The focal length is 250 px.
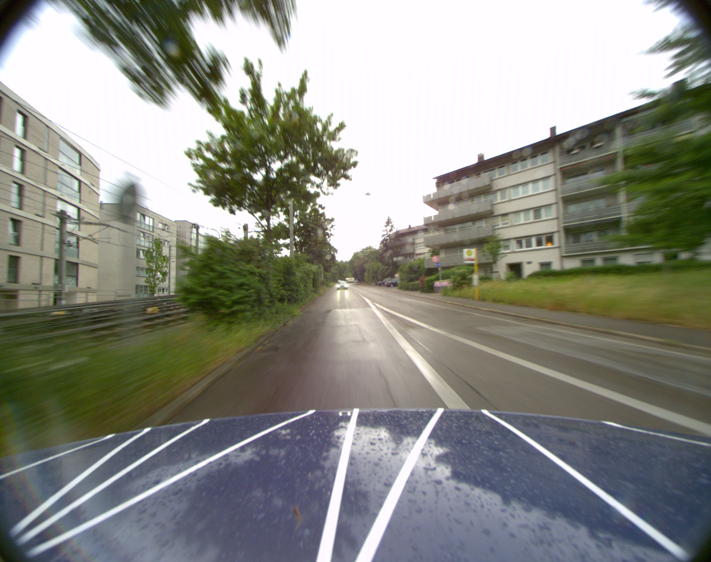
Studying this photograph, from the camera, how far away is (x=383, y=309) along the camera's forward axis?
1084 centimetres

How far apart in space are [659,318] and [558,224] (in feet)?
71.1

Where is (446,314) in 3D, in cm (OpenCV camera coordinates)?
(332, 111, 922)

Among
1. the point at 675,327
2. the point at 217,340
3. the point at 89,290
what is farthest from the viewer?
the point at 89,290

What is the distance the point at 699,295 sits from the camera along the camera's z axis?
6.73m

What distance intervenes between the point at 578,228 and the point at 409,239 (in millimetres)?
45957

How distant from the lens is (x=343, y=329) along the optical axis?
8.53m

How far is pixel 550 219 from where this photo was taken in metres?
24.6

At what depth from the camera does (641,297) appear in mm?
7838

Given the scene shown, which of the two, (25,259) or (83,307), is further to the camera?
(25,259)

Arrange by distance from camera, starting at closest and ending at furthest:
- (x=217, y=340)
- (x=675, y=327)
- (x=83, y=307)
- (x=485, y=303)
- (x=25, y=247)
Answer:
(x=217, y=340) → (x=675, y=327) → (x=485, y=303) → (x=83, y=307) → (x=25, y=247)

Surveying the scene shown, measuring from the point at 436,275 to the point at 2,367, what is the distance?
26.8 meters

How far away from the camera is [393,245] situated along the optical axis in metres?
66.3

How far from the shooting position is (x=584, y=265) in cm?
2168

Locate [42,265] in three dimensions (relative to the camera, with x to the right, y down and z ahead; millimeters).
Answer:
(-26743, -1536, 21248)

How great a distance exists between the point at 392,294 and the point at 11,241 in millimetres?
29061

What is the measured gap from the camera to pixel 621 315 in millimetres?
7646

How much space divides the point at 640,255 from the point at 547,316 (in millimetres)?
21363

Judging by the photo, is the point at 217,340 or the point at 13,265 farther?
the point at 13,265

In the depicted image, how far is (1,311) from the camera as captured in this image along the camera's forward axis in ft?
50.8

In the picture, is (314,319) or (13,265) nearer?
(314,319)

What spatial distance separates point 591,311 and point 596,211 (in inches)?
798

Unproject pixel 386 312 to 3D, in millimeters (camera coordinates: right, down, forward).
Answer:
(1144, 1121, 9628)
